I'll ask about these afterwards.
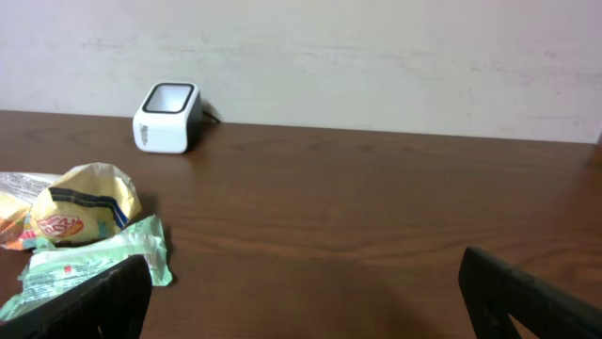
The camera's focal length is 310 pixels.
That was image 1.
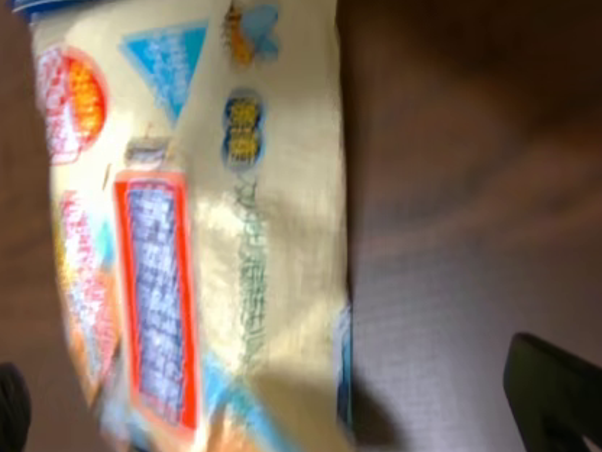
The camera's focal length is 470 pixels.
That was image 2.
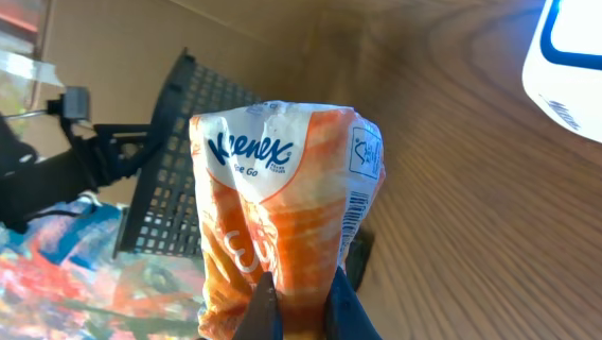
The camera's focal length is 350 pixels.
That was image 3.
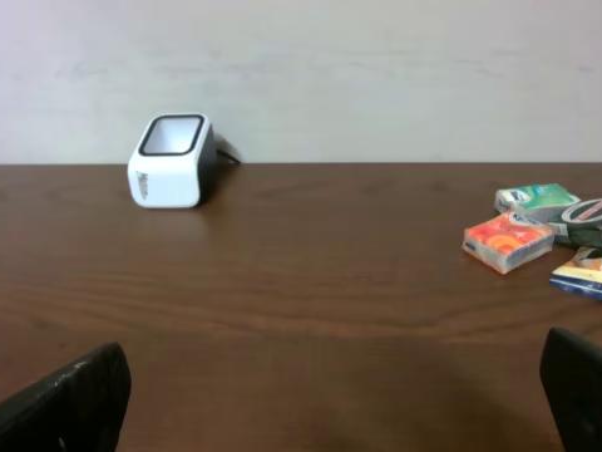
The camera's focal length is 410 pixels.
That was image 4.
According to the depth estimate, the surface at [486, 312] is 0.328 m from the camera.
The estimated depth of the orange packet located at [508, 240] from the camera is 0.367 m.
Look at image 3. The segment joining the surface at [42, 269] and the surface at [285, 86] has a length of 1.007 m.
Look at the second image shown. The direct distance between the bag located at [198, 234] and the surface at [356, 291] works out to 0.066 m.
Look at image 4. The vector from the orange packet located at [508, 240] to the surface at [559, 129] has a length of 0.290 m.
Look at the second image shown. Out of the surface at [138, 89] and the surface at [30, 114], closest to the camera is the surface at [138, 89].
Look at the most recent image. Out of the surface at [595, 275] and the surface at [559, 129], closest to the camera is the surface at [595, 275].
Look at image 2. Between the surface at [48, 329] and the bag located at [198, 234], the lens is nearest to the bag located at [198, 234].
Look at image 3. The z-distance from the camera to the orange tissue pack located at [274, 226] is 0.082 m.
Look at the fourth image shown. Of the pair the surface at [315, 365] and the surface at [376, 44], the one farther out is the surface at [376, 44].
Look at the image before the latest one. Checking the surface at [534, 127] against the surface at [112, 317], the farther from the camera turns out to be the surface at [112, 317].
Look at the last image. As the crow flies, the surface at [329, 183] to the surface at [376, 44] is 0.191 m.
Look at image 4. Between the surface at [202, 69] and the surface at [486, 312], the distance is 0.472 m.
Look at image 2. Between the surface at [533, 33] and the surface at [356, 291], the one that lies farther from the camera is the surface at [356, 291].
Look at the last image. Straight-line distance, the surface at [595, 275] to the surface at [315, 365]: 0.250 m.
